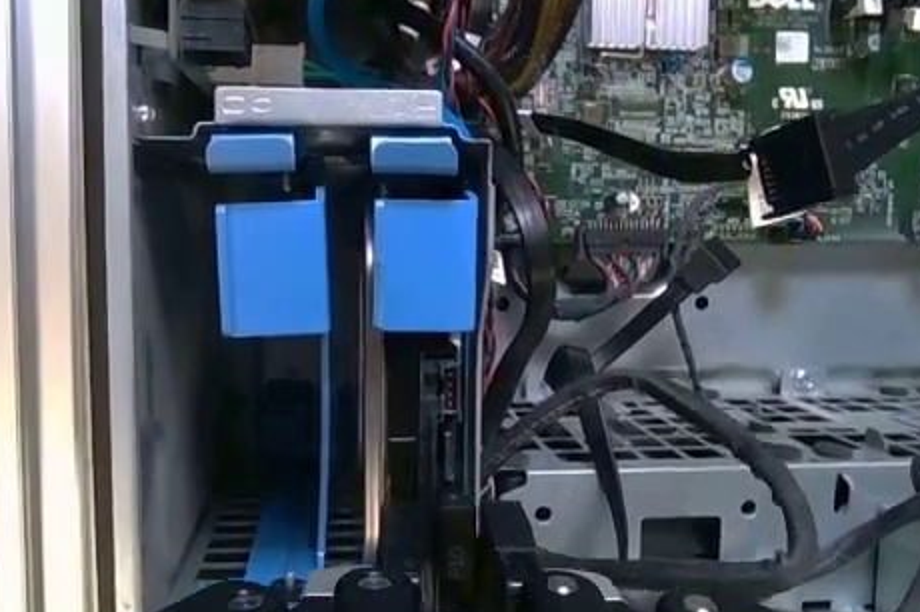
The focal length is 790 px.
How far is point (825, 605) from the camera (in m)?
0.23
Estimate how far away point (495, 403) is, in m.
0.22
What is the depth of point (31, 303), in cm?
30.3
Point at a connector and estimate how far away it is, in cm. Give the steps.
Pixel: (803, 163)
Opposite edges: (749, 183), (847, 148)
Apparent size = sqrt((847 - 749)**2 + (183 - 148)**2) = 104 px
True size ~ 1.6 cm
Distance from the camera = focal length * true size / apparent size = 790 * 1.6 / 104 = 12.2 cm
